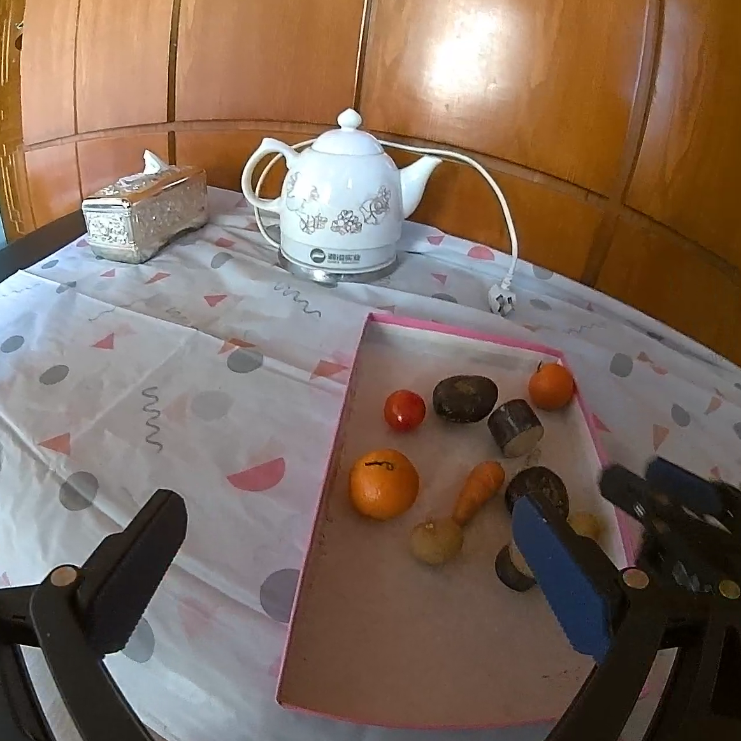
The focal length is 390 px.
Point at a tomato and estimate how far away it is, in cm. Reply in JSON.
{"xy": [402, 408], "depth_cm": 25.9}
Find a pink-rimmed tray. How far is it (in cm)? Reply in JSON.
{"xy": [392, 641], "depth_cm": 16.1}
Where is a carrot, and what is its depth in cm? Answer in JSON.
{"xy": [484, 480], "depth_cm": 22.3}
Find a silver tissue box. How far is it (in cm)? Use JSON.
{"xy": [134, 215], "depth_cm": 41.9}
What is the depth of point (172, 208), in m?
0.475
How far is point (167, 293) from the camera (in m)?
0.402
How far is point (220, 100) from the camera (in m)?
0.527
